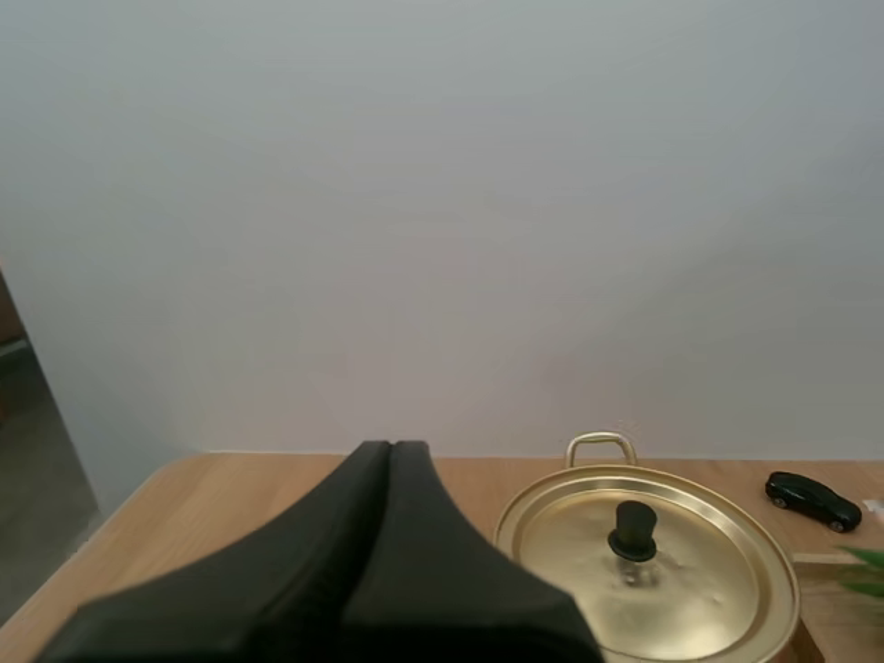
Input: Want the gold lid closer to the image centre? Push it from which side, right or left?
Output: Right.
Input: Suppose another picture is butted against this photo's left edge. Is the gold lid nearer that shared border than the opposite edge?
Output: No.
